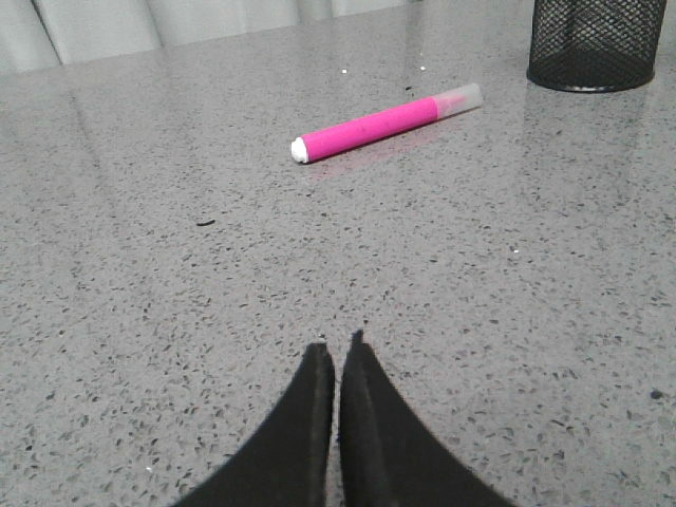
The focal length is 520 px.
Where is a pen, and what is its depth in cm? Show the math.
Position in the image: (386, 124)
Edge pixels: (382, 111), (390, 136)
Apparent size = sqrt((390 - 382)^2 + (136 - 111)^2) = 26 px
Physical size ≈ 1.6 cm
Depth = focal length * physical size / apparent size = 520 * 1.6 / 26 = 32.0 cm
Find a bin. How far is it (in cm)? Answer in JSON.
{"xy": [597, 43], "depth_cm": 33.2}
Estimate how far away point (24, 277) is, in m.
0.242
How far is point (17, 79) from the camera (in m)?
0.536
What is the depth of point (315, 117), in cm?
36.7
